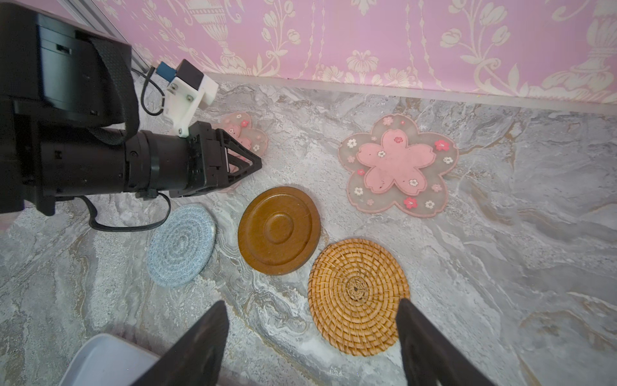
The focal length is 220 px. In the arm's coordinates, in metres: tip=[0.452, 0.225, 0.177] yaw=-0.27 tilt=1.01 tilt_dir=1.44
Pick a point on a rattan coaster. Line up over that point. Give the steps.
Rattan coaster: pixel (359, 296)
Where the gripper would land: (339, 319)
Offset right in the image ≈ 0.023 m
Offset up in the image ≈ 0.019 m
Image right, in the arm's axes = (cos(yaw), sin(yaw)) = (cos(-0.27), sin(-0.27)) = (0.964, -0.267)
Image up, in the arm's axes = (-sin(yaw), cos(yaw)) = (0.267, 0.964)
Move = offset right × image right + offset up × image up = 0.023 × (0.964, -0.267) + 0.019 × (0.267, 0.964) = (0.027, 0.012) m
Target = tip + move = (0.452, 0.225) + (0.027, 0.012) = (0.479, 0.237) m
Distance to move = √(0.027² + 0.012²) = 0.030 m
Lined up already (within 0.02 m)? 0.030 ≥ 0.02, so no
